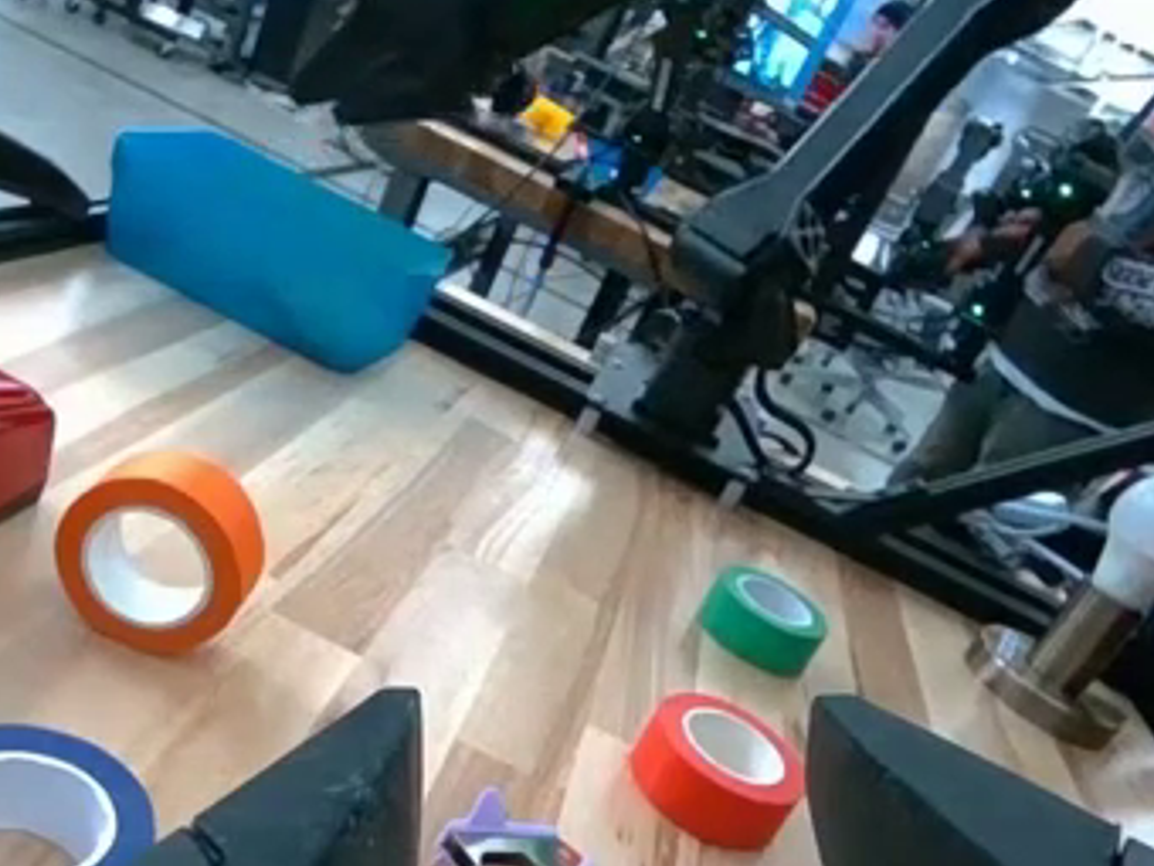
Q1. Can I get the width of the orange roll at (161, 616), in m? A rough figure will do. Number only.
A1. 0.07

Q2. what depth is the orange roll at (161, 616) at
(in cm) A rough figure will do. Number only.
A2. 36

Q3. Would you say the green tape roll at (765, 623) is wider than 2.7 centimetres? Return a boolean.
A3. true

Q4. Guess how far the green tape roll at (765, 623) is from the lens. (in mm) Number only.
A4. 542

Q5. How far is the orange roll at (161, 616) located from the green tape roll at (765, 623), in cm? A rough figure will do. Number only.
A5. 30

